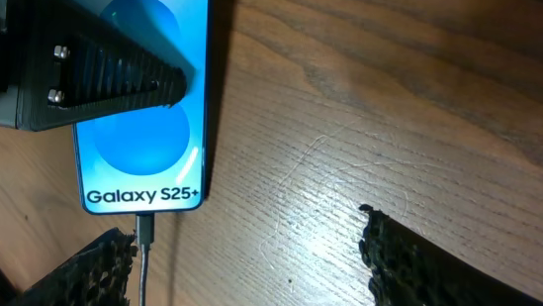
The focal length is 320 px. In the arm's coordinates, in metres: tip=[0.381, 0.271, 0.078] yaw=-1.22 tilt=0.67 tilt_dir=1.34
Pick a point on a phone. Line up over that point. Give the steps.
Phone: at (139, 148)
Going straight down, the gripper lands at: (327, 188)
Gap right in the image: about -0.097 m
Gap up in the image: about 0.018 m
Image right, in the arm's axes = (cos(yaw), sin(yaw)) = (cos(-1.22), sin(-1.22)) = (0.344, -0.939)
Image up, in the arm's axes = (-sin(yaw), cos(yaw)) = (0.939, 0.344)
Move = gap right * image right + gap up * image up = -0.097 * (0.344, -0.939) + 0.018 * (0.939, 0.344) = (-0.016, 0.097) m
New position = tip + move = (0.381, 0.271) + (-0.016, 0.097) = (0.365, 0.368) m
Distance to move = sqrt((-0.016)^2 + 0.097^2) = 0.098 m
Lined up already (within 0.02 m)? 0.098 >= 0.02, so no
